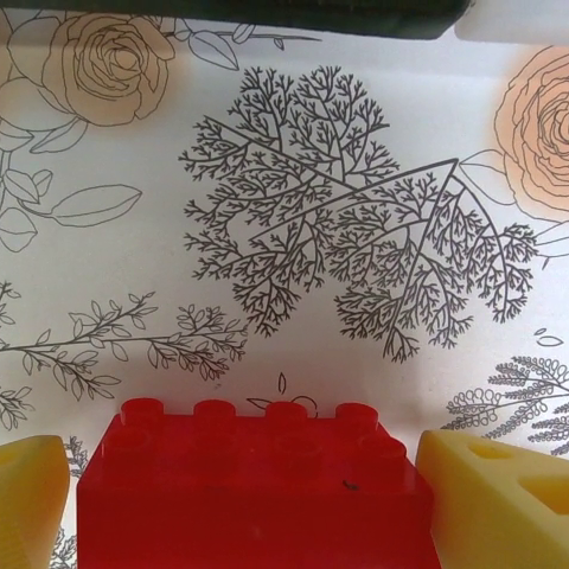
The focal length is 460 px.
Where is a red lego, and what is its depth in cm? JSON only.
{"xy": [253, 492], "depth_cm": 8.2}
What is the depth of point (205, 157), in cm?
10.3
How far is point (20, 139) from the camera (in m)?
0.101
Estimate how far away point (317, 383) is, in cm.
11.0
